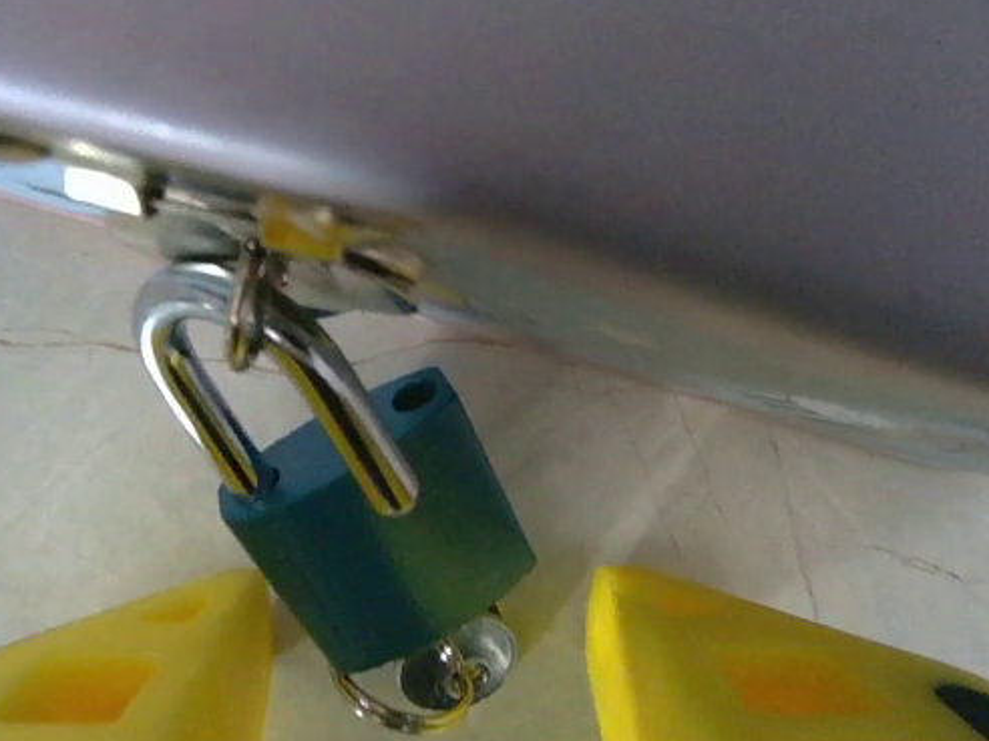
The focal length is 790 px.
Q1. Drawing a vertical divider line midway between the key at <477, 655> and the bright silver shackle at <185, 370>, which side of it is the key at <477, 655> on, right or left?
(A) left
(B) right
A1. B

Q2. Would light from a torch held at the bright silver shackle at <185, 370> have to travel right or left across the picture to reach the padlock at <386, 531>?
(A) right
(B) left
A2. A

